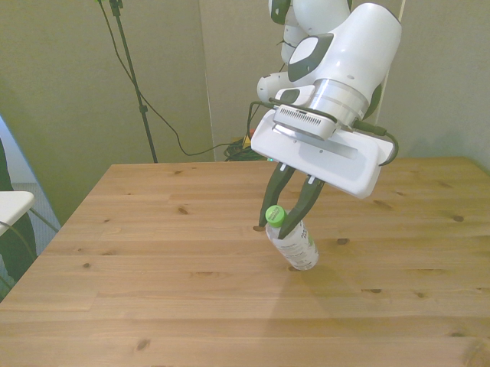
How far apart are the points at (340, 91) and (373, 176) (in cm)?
11.9
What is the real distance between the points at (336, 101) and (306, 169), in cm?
9.8
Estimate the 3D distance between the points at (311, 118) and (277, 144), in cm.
6.5
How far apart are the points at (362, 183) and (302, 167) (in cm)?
8.7
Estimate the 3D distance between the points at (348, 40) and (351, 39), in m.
0.003
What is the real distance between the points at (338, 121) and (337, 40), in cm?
12.1
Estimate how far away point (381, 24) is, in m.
0.390
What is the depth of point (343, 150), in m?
0.397
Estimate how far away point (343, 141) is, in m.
0.398
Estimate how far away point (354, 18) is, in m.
0.409
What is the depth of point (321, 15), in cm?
59.7
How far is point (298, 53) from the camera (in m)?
0.478
